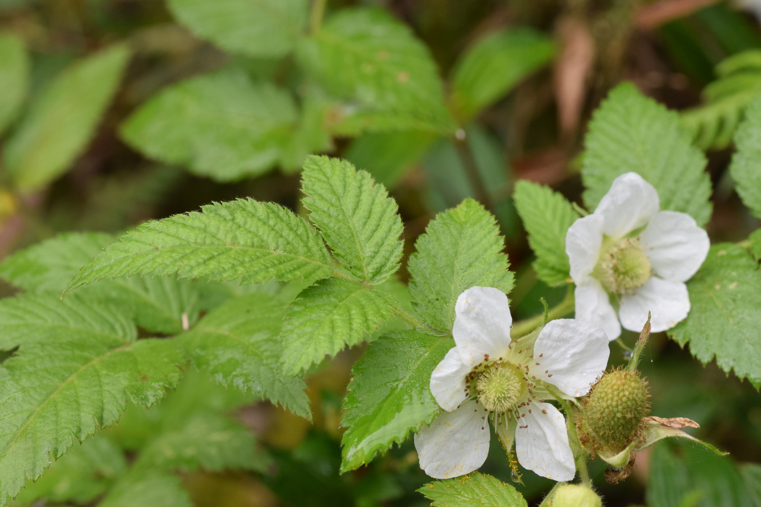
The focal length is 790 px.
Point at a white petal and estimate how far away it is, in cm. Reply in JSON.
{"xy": [544, 442], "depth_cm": 13.5}
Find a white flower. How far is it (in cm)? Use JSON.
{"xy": [508, 388], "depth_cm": 13.6}
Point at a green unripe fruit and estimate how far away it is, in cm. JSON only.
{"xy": [615, 409], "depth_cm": 12.7}
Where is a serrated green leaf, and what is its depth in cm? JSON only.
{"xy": [217, 247], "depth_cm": 13.3}
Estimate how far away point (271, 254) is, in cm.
13.5
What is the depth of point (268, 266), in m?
0.133
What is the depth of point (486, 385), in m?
0.137
